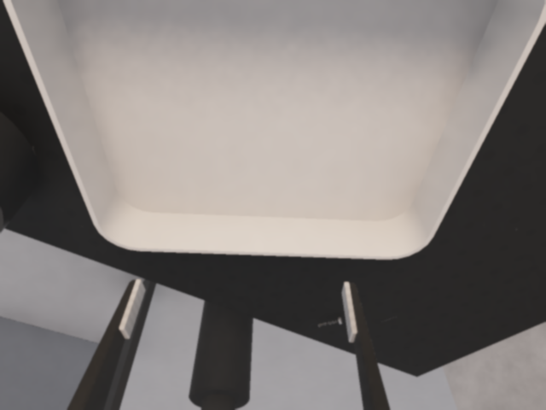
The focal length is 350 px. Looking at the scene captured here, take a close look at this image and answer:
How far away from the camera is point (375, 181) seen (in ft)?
0.877

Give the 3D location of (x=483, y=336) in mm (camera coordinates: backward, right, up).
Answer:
(-432, 257, -160)

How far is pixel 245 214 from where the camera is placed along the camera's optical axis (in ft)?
0.954

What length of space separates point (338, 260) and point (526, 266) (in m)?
0.184

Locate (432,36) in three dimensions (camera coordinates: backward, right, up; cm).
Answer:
(-19.8, 8.9, 9.4)

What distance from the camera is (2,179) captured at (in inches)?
8.81

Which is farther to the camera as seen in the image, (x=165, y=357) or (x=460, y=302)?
(x=165, y=357)

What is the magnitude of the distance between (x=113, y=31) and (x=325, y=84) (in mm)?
125

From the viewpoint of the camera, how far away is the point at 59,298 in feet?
6.350

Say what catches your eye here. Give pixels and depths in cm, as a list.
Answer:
- tray [273, 115]: 23.1 cm
- bolt [331, 322]: 40.2 cm

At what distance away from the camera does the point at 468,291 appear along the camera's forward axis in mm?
369

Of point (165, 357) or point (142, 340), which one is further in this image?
point (165, 357)

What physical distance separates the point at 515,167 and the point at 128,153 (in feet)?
0.930

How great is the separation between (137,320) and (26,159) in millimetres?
1447

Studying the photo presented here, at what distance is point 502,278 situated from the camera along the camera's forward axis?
0.354 metres

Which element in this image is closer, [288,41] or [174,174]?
[288,41]

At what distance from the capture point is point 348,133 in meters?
0.240

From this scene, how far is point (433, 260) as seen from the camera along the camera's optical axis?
1.101 feet
